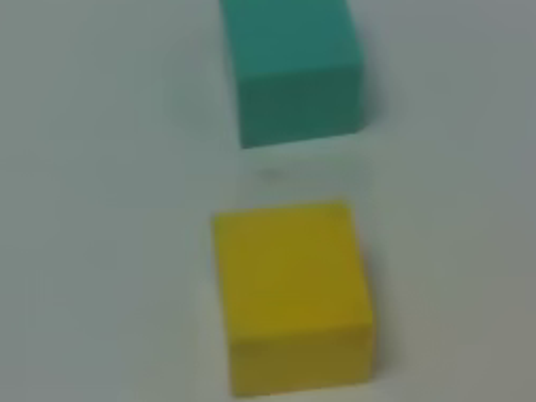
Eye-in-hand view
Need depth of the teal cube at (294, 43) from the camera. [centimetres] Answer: I'd estimate 38.3 cm.
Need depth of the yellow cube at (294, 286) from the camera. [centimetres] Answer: I'd estimate 34.0 cm.
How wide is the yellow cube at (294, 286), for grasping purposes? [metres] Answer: Around 0.037 m, I'd say.
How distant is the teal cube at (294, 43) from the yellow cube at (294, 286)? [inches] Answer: That's roughly 3.1 in.
